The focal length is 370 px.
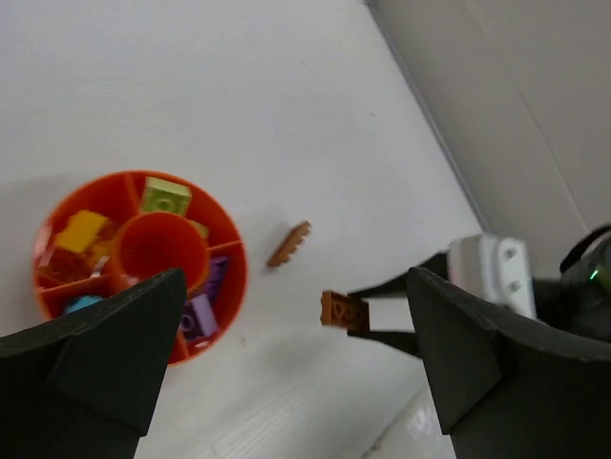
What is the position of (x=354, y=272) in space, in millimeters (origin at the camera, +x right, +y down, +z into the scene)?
(63, 50, 510)

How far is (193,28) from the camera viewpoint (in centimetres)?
48.7

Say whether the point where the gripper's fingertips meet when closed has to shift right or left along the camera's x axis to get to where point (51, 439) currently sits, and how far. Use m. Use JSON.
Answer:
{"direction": "left", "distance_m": 0.047}

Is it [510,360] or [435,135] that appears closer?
[510,360]

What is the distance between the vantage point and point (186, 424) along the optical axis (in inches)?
13.13

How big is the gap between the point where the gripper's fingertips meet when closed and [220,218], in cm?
19.2

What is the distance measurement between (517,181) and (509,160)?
4.6 centimetres

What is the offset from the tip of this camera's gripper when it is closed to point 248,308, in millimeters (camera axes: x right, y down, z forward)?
(-59, 63, 255)

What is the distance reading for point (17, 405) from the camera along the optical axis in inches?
2.60

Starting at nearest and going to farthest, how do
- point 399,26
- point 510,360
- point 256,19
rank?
point 510,360 < point 256,19 < point 399,26

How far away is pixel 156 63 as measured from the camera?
437 millimetres

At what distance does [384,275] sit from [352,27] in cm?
49.2

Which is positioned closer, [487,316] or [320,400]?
[487,316]

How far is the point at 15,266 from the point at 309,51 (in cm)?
51.3

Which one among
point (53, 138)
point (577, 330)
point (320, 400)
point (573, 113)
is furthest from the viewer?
point (573, 113)

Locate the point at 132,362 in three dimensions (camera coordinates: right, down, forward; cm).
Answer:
(-5.1, 3.7, 10.7)

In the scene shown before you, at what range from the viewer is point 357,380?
0.456 m

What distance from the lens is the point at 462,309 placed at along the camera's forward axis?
0.097 meters

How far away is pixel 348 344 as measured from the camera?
18.33 inches

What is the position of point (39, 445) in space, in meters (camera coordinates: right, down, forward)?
(-0.054, 0.042, 0.074)

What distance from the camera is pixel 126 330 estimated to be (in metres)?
0.104

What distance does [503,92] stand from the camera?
718 millimetres

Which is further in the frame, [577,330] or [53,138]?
[53,138]

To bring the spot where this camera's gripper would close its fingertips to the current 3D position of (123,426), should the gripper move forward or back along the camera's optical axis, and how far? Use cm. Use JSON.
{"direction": "back", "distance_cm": 4.7}

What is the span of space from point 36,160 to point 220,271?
195 millimetres

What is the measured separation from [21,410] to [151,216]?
0.206 m

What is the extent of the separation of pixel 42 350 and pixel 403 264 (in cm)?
53.9
